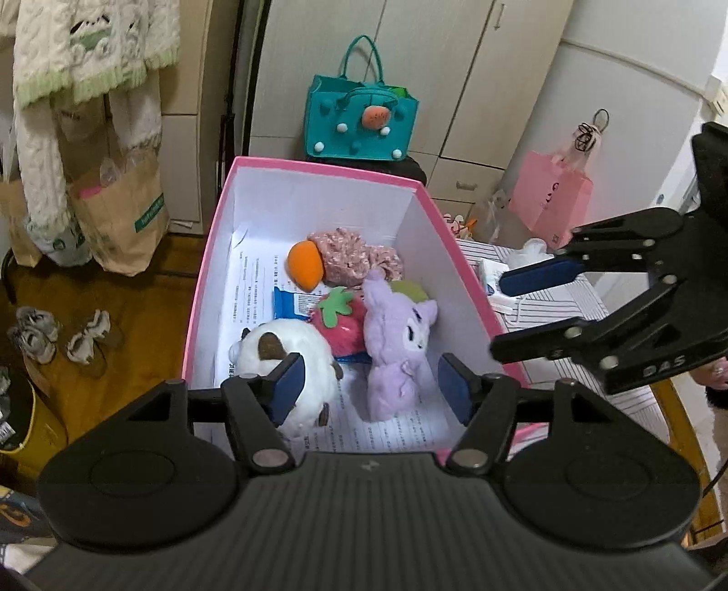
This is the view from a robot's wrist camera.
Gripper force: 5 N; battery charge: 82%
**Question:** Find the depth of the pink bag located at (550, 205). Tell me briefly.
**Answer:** About 100.6 centimeters from the camera.

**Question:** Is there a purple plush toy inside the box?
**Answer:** Yes, there is.

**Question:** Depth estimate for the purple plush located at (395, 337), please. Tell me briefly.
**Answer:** Approximately 24.3 centimeters.

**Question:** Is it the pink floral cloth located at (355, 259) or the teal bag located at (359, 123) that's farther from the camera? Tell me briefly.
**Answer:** Farther: the teal bag

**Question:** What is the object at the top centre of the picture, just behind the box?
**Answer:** A teal bag with handles

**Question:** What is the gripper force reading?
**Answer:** 5 N

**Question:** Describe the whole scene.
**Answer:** A black gripper is held over an open white box with a pink rim, which contains soft toys, a scrunched pink fabric item and a blue packet. Behind it are pale cabinets and a teal bag, with a pink bag hanging on the right. On the left, clothes hang above paper bags and shoes on a wooden floor.

